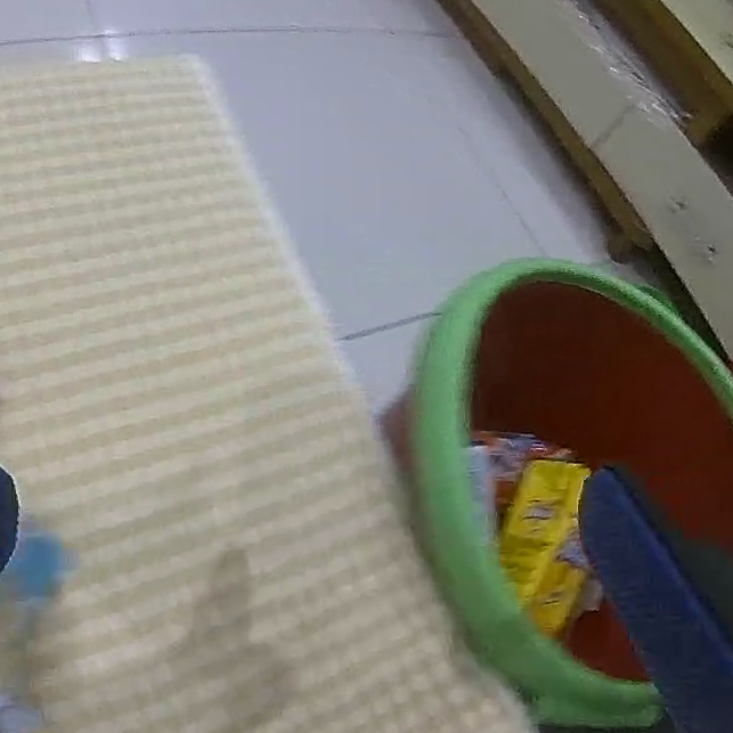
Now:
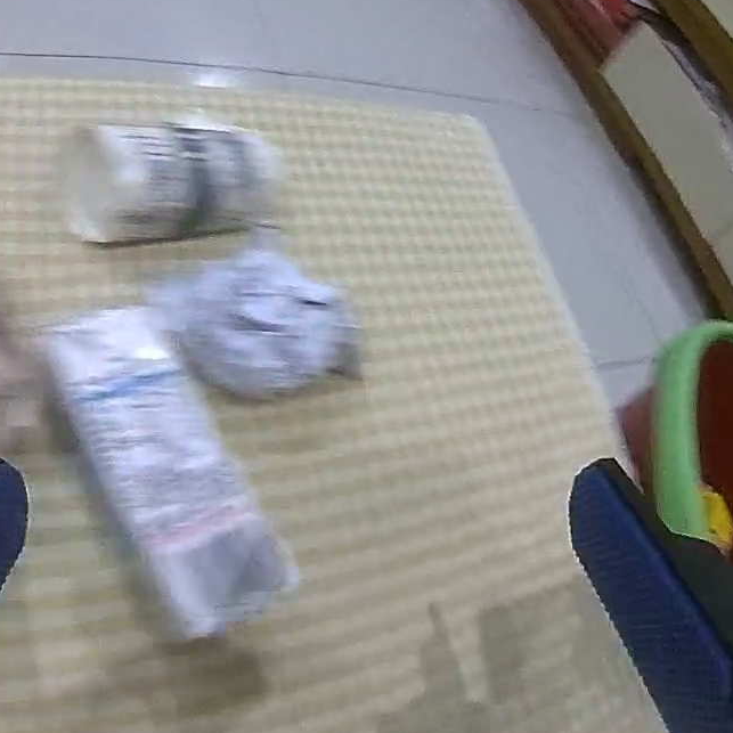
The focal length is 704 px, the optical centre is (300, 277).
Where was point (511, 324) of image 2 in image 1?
[213, 303]
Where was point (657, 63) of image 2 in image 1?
out of view
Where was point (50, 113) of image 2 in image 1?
out of view
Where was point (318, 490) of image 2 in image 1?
out of view
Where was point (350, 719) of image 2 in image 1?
out of view
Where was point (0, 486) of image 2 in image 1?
on the gripper
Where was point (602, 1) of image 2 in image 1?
out of view
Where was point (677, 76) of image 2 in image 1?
out of view
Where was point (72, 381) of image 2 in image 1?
out of view
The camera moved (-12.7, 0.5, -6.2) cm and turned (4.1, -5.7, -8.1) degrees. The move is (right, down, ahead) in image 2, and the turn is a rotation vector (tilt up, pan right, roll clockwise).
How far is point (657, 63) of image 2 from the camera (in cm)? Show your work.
In image 1: out of view, so can't triangulate
Depth ≈ 129.6 cm
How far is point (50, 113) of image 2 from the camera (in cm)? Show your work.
In image 1: out of view, so can't triangulate
Depth ≈ 34.2 cm
